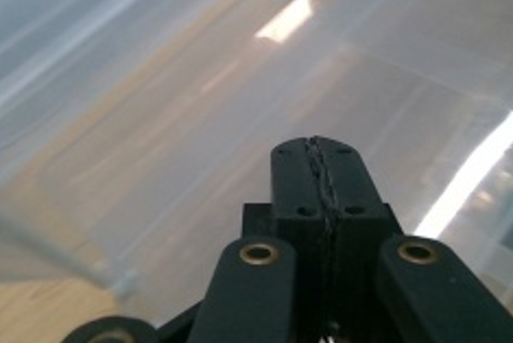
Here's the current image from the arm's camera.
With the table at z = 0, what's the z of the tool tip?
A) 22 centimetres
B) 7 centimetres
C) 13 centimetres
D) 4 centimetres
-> A)
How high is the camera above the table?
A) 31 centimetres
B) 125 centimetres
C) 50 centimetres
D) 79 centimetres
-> A)
